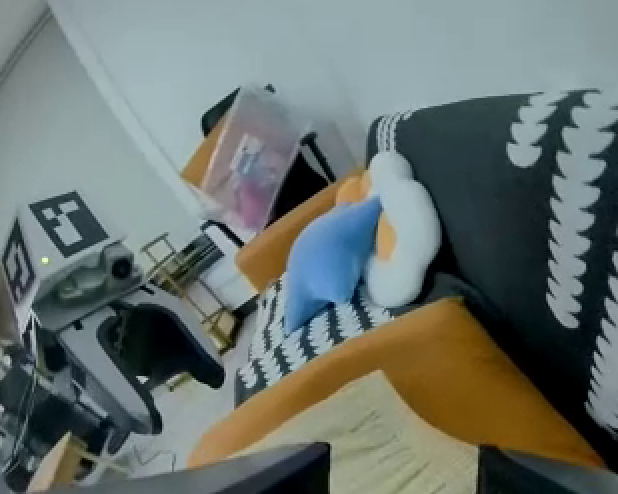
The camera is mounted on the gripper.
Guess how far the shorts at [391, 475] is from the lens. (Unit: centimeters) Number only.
16.2
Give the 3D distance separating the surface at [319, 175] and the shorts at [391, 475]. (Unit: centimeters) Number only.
160.8
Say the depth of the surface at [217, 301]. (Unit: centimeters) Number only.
220.8
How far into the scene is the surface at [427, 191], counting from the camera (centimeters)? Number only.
48.0
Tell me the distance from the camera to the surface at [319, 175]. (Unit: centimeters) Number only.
167.6
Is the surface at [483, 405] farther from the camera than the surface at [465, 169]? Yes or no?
no
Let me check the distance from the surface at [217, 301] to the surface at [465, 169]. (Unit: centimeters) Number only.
211.1
